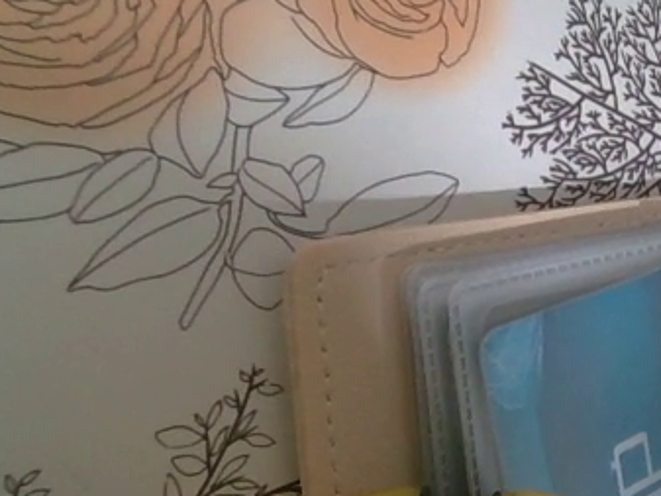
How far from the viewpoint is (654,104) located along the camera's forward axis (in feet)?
0.39

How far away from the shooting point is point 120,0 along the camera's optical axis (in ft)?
0.29

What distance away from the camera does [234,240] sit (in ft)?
0.31

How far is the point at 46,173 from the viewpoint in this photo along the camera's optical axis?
86 mm

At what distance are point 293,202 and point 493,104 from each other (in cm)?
3.3

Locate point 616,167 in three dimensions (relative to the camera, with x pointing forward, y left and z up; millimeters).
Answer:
(117, -46, 13)

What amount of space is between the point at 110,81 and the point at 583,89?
0.07 m

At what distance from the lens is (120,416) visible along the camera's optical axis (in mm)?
90

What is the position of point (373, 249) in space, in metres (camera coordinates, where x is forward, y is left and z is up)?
(0.095, -0.006, 0.000)

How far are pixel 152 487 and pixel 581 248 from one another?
62 mm

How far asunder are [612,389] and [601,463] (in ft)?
0.03

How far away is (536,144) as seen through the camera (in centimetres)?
11.1

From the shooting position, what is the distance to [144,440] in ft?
0.30

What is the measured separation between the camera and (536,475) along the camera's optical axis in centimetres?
9.6

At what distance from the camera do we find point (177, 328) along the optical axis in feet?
0.30

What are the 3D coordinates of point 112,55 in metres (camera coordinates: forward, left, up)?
(0.088, 0.024, 0.021)

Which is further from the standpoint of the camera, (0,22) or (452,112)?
(452,112)

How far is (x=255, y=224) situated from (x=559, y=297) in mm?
40

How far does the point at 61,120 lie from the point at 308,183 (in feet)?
0.09
